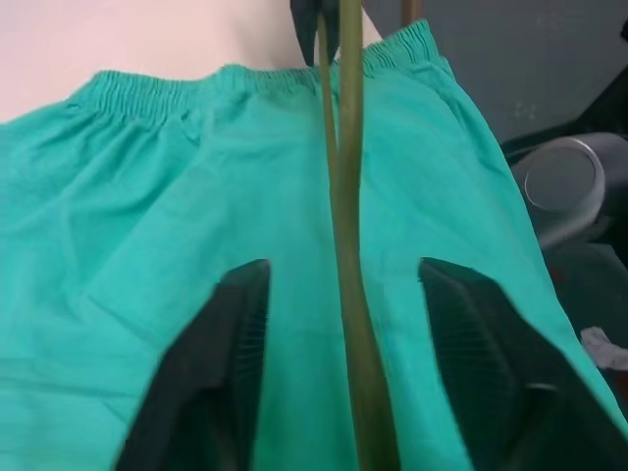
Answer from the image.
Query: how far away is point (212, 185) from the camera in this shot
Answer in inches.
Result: 7.4
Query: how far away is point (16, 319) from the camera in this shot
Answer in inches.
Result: 7.1
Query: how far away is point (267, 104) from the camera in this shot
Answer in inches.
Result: 8.3
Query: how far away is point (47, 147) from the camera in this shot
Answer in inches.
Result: 8.5
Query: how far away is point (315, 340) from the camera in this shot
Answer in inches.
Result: 5.9
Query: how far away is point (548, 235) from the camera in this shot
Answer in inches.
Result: 13.3
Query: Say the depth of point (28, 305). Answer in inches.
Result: 7.1
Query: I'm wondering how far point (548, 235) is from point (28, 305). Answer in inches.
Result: 14.9
